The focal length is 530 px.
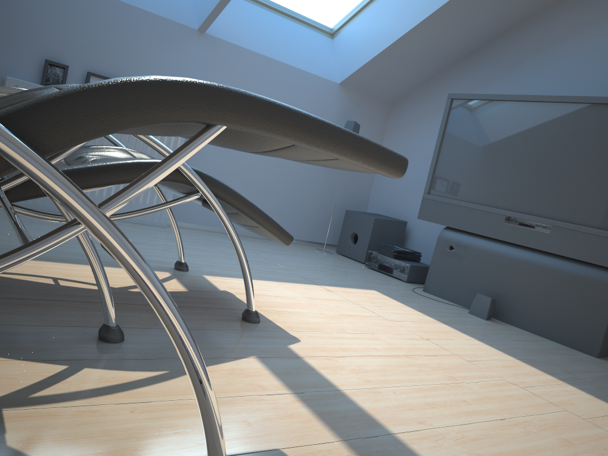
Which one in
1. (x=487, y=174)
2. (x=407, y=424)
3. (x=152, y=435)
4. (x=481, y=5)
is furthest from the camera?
(x=481, y=5)

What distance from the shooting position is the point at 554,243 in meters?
3.17

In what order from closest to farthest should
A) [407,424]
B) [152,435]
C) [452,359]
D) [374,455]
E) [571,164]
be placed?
[152,435] < [374,455] < [407,424] < [452,359] < [571,164]

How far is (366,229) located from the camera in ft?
14.9

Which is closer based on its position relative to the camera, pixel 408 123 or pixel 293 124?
pixel 293 124

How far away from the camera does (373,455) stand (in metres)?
1.23

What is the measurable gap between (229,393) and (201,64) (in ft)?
10.4

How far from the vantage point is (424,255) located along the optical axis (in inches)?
180

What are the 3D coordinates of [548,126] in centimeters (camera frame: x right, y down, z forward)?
(153, -64, 329)

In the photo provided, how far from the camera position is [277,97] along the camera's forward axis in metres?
4.44

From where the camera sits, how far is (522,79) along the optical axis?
403 centimetres

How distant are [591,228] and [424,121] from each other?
2087 mm

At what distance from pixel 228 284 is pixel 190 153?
71.9 inches

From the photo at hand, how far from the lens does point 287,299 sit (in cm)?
258

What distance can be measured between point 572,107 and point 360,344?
84.2 inches

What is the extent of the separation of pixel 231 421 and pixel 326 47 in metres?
4.17

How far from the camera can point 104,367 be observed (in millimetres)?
1371

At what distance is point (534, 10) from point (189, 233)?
3.10 meters

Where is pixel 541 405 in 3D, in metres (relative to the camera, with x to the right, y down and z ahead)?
(0.85, 0.63, 1.87)

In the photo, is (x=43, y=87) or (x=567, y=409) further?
(x=567, y=409)

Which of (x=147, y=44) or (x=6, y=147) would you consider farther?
(x=147, y=44)

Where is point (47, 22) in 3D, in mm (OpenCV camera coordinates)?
(-1663, -1332, 3409)

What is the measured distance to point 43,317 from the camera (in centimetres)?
162
